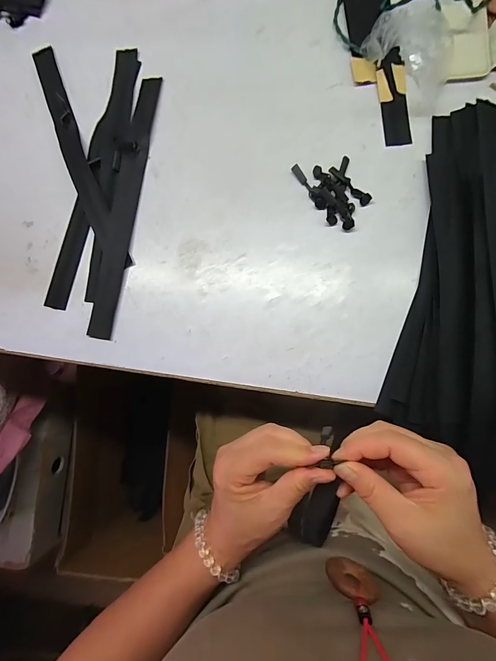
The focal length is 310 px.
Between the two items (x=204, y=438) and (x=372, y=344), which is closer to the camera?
(x=372, y=344)

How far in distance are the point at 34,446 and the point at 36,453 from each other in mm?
19

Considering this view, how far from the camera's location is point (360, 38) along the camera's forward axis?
393 millimetres

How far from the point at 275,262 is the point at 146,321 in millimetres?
171

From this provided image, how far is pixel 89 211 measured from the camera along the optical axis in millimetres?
402

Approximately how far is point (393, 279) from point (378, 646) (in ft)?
1.032

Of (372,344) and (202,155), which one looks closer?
(372,344)

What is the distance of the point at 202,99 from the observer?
0.420 metres

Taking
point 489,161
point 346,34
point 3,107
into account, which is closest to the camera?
point 489,161

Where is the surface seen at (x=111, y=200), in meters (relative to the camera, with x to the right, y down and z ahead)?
(-0.174, -0.167, 0.402)

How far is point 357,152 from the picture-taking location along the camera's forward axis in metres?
0.381

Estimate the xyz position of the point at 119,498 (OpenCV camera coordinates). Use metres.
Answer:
(-0.359, 0.470, 0.879)

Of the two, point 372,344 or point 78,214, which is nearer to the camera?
point 372,344

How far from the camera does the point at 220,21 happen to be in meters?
0.427

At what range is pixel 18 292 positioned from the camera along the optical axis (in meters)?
0.404

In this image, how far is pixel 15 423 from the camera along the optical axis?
60.2 cm

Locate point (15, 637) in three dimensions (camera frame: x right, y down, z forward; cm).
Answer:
(-74.8, 98.8, 101.4)

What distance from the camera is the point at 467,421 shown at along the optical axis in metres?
0.317

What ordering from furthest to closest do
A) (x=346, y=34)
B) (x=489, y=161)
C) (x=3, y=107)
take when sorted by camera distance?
(x=3, y=107)
(x=346, y=34)
(x=489, y=161)

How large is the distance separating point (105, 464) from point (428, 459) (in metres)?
0.860

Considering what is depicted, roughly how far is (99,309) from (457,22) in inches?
21.79

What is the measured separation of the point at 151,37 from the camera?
1.421ft

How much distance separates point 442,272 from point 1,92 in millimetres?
635
